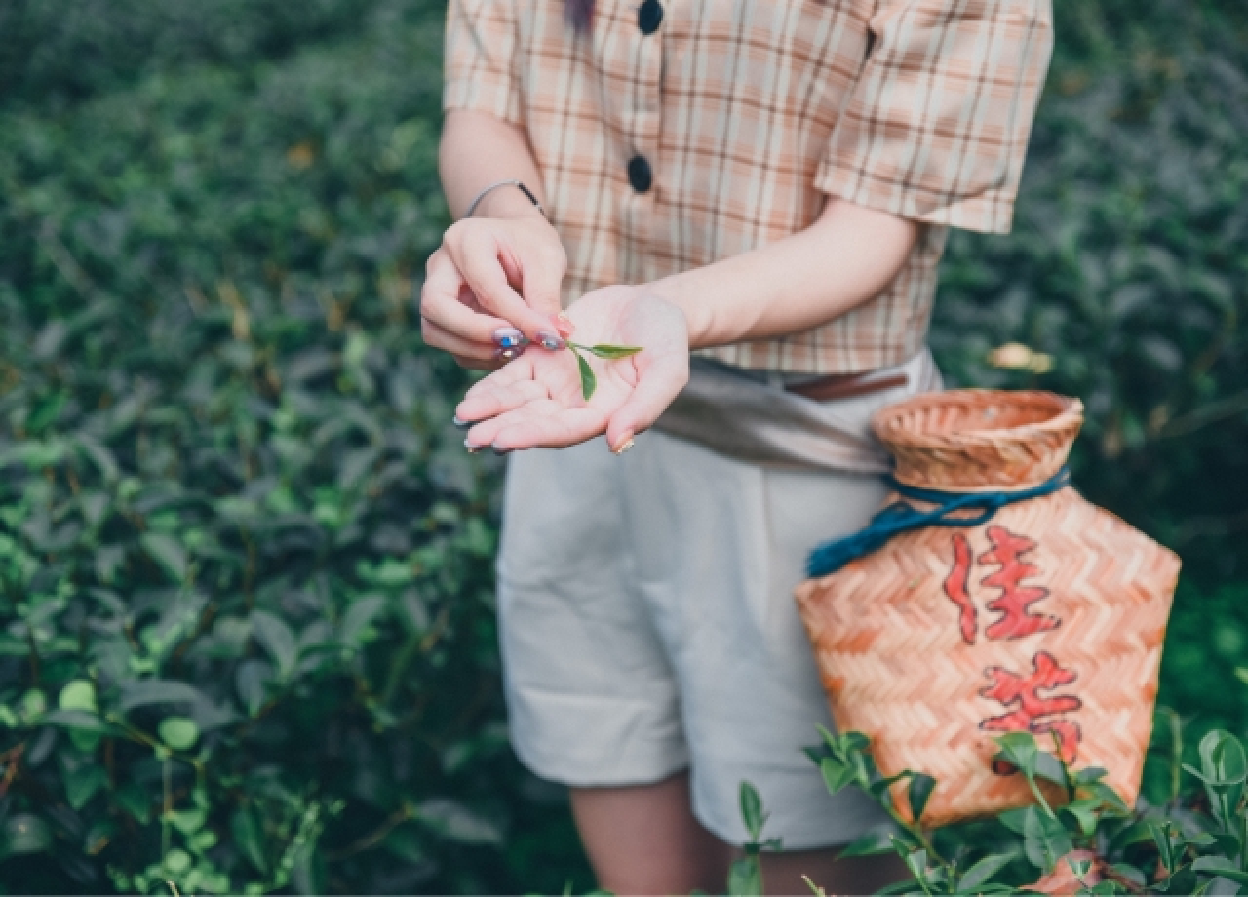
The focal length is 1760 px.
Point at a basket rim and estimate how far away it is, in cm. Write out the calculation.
Position in the image: (985, 435)
Edge pixels: (872, 426), (1083, 412)
Span in pixels = √((1083 − 872)² + (426 − 412)²) = 211 px
Actual span ≈ 15.5 cm
Depth = focal length × actual span ÷ span in pixels = 1760 × 15.5 ÷ 211 = 129.3 cm
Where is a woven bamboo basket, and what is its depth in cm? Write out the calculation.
Position in the image: (993, 613)
Edge pixels: (989, 390), (997, 812)
Span in pixels = √((997 − 989)² + (812 − 390)²) = 422 px
Actual span ≈ 30.1 cm
Depth = focal length × actual span ÷ span in pixels = 1760 × 30.1 ÷ 422 = 125.5 cm
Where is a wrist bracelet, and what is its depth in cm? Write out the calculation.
Position in the image: (498, 186)
Edge pixels: (468, 205), (537, 197)
Span in pixels = √((537 − 468)² + (205 − 197)²) = 69 px
Actual span ≈ 5.3 cm
Depth = focal length × actual span ÷ span in pixels = 1760 × 5.3 ÷ 69 = 135.2 cm
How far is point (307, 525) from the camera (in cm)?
165.5
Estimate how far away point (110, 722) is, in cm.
141.1
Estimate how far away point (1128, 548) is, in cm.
126.6
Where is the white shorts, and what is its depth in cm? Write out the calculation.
Position in the image: (675, 624)
Edge pixels: (597, 441), (784, 847)
Span in pixels = √((784 − 597)² + (847 − 441)²) = 447 px
Actual span ≈ 37.3 cm
Depth = focal length × actual span ÷ span in pixels = 1760 × 37.3 ÷ 447 = 146.9 cm
